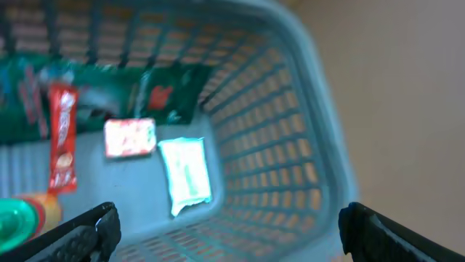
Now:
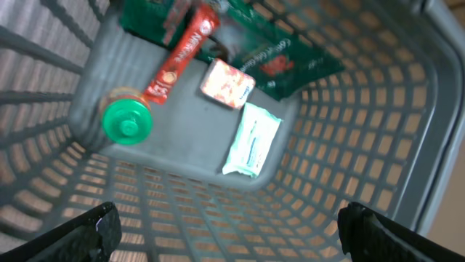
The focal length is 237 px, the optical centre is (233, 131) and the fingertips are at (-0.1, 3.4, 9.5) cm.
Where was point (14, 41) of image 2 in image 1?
out of view
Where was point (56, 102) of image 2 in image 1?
out of view
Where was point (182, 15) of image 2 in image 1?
[39, 103]
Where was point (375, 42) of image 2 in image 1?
[209, 35]
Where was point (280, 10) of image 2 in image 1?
[120, 54]
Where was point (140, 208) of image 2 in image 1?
out of view
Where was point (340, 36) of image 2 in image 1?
[181, 45]
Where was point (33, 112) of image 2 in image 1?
out of view
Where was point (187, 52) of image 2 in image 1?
[65, 130]
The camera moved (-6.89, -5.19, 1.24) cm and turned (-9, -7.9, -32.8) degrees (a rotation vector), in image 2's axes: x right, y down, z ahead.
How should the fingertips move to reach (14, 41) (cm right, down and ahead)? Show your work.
Match in image 1: out of view, so can't triangulate
Depth ≈ 13.8 cm
Right of the camera ≈ -12.9 cm
Down from the camera ≈ -5.3 cm
From the fingertips = (right, down, depth) − fingertips = (-12.9, -5.3, 13.8) − (-0.1, 3.4, 9.5) = (-12.8, -8.7, 4.3) cm
If I closed now, would that point be between the fingertips? no
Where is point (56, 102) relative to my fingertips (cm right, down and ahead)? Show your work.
Match in image 1: out of view, so can't triangulate
Depth ≈ 24.5 cm
Right of the camera ≈ -18.6 cm
Down from the camera ≈ -3.0 cm
From the fingertips = (right, down, depth) − fingertips = (-18.6, -3.0, 24.5) − (-0.1, 3.4, 9.5) = (-18.5, -6.4, 15.0) cm
If I closed now, would that point be between the fingertips? no
